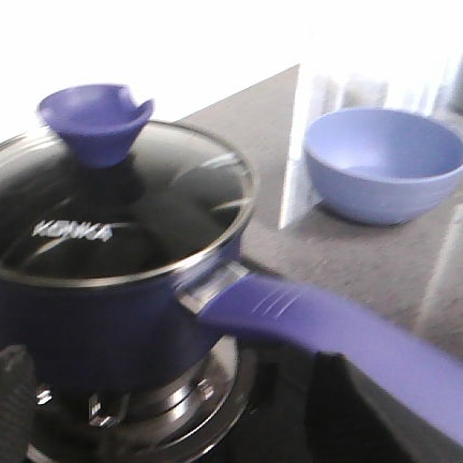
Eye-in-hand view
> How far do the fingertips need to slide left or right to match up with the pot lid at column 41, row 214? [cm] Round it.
6 cm left, roughly.
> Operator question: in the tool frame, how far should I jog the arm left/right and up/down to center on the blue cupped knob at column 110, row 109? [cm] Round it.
It's 3 cm left and 4 cm up in the gripper's frame.
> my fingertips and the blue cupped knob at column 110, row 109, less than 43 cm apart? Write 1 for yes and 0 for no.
1
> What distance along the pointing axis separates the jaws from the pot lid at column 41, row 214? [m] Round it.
Roughly 0.16 m ahead of the tips.
